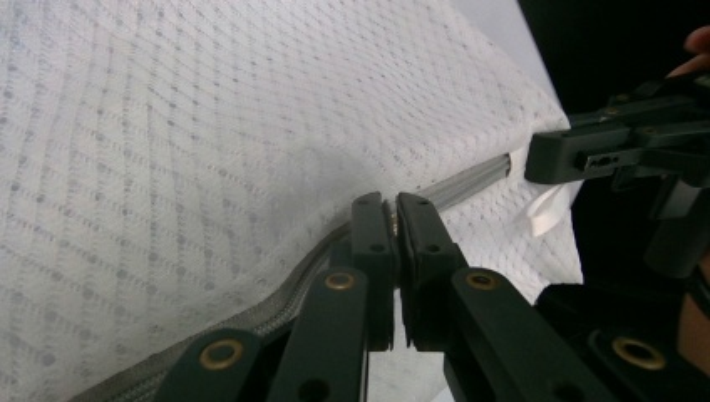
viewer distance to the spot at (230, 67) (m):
0.136
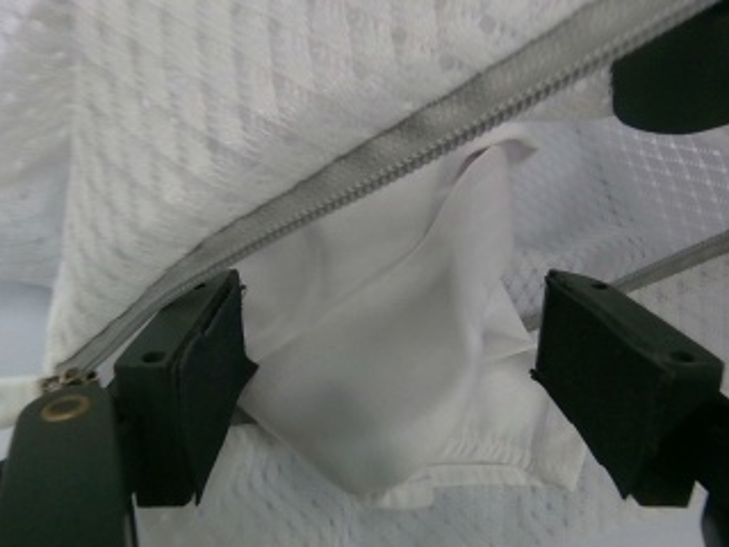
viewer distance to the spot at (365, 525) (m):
0.141
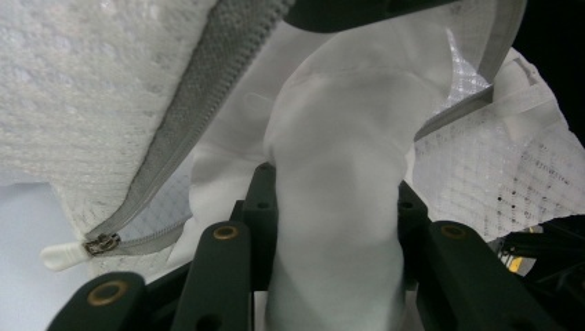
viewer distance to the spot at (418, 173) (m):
0.189
